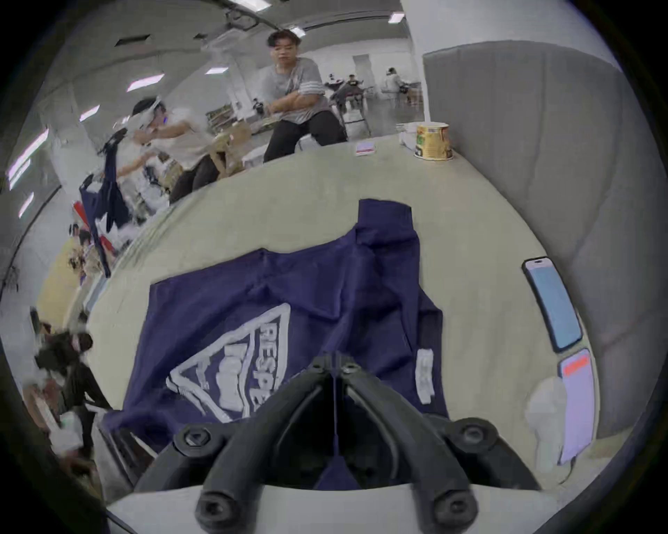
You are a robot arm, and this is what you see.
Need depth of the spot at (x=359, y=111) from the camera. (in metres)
2.339 m.

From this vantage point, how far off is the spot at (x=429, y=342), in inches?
8.2 in.

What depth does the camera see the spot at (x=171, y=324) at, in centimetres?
30.7 cm.

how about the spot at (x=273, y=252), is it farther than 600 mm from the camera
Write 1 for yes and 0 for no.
0

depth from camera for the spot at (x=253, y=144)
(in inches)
192.3 in.

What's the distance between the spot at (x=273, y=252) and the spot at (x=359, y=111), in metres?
3.076 m.

